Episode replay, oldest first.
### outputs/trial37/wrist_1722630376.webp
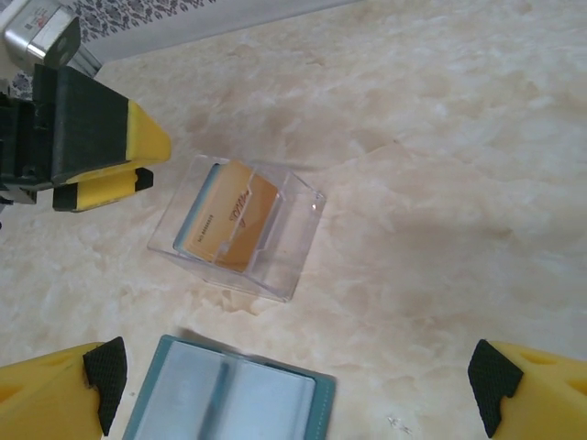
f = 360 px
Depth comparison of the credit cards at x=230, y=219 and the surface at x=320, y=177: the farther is the surface at x=320, y=177.
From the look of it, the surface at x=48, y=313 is 0.419 meters from the camera.
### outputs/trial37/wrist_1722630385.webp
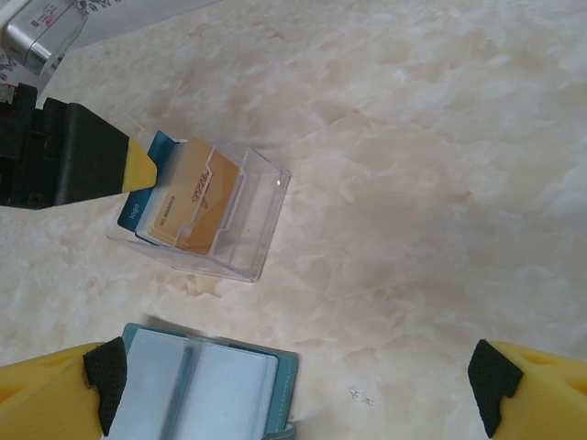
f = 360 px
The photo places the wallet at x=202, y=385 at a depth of 0.266 meters.
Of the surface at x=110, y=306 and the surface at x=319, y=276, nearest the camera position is the surface at x=319, y=276.
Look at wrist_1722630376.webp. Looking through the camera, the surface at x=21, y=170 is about 0.178 meters away.
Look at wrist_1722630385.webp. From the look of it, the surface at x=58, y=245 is 0.433 meters from the camera.
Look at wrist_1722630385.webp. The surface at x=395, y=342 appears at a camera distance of 0.233 meters.
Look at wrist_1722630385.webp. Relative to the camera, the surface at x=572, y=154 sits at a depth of 0.239 meters.
